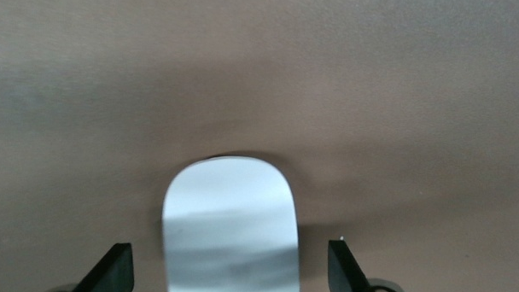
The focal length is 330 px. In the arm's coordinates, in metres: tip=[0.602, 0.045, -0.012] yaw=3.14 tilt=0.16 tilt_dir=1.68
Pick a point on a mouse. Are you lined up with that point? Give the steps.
Mouse: at (230, 239)
Spot straight below the gripper: (232, 248)
Gap right in the image ≈ 0.001 m
Gap up in the image ≈ 0.013 m
Image right, in the arm's axes = (cos(yaw), sin(yaw)) = (cos(3.14), sin(3.14)) = (-1.000, 0.002)
Image up, in the arm's axes = (-sin(yaw), cos(yaw)) = (-0.002, -1.000)
Move = gap right × image right + gap up × image up = 0.001 × (-1.000, 0.002) + 0.013 × (-0.002, -1.000) = (-0.001, -0.013) m
Target = tip + move = (0.602, 0.045) + (-0.001, -0.013) = (0.601, 0.032) m
Length of the move = √((-0.001)² + (-0.013)²) = 0.013 m
Lined up (within 0.02 m)? 0.013 < 0.02, so yes
